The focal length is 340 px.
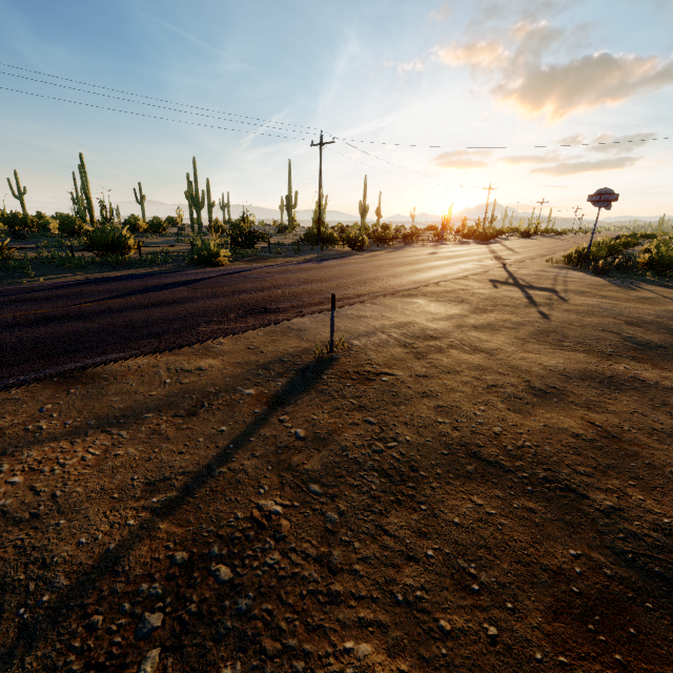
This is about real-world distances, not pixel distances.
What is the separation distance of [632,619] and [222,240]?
100ft

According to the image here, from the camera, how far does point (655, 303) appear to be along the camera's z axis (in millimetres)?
12250

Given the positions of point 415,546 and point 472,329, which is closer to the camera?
point 415,546

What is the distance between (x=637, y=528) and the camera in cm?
298

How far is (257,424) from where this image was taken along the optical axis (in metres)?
4.09

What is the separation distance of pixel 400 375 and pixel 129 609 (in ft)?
14.0

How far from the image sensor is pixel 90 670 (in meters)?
1.88

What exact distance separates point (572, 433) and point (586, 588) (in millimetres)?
2176

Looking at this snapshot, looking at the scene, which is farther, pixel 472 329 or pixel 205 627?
pixel 472 329

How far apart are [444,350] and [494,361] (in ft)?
3.06

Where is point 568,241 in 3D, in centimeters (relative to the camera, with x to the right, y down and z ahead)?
(3992, -1639, 5794)

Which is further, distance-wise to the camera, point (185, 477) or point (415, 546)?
point (185, 477)

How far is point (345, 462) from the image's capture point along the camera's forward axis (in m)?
3.53

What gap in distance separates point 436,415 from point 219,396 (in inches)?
116

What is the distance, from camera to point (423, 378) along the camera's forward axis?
18.2 feet

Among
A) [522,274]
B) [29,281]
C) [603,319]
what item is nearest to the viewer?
[603,319]

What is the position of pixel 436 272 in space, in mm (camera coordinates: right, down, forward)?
(4836, -3063, 16203)

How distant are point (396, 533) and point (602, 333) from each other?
8.43m

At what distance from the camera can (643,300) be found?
12.7 metres

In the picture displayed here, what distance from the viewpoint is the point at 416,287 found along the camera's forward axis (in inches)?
486

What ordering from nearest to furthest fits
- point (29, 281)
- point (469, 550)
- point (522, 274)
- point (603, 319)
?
1. point (469, 550)
2. point (603, 319)
3. point (29, 281)
4. point (522, 274)

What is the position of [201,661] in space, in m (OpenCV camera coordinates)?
(-0.78, 1.88, 1.94)

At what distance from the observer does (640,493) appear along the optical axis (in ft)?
11.2
